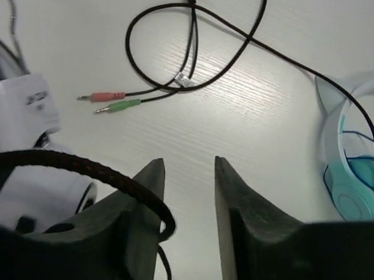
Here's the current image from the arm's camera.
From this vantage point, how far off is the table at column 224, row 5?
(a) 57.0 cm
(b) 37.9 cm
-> (b) 37.9 cm
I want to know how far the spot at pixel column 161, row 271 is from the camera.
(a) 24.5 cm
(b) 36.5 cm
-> (b) 36.5 cm
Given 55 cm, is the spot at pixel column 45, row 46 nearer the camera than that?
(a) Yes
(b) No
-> (a) Yes
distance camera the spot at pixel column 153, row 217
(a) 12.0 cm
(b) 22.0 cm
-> (a) 12.0 cm
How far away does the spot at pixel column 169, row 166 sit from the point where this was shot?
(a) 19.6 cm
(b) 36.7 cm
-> (b) 36.7 cm
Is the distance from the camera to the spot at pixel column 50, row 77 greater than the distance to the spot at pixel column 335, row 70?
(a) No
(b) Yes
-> (a) No
